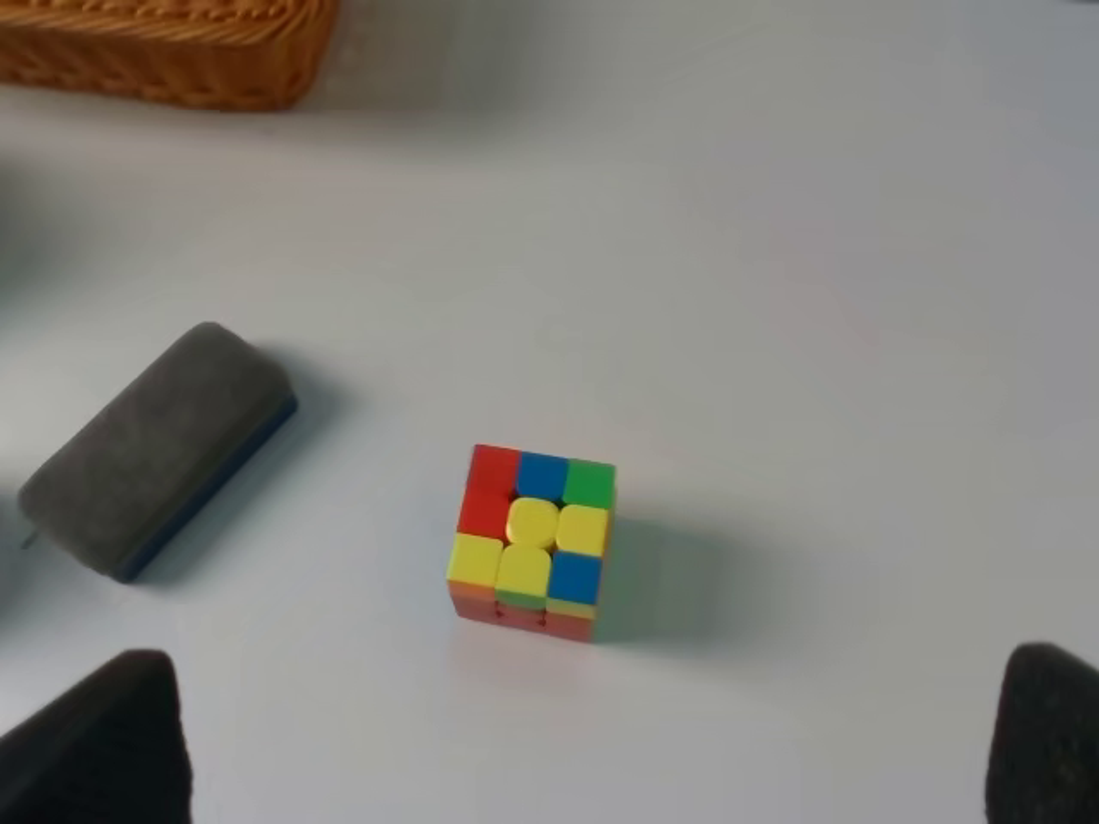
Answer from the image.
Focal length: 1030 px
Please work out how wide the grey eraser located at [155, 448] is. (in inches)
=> My estimate is 2.3 in.
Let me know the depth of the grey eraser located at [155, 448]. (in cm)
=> It's about 42.9 cm away.
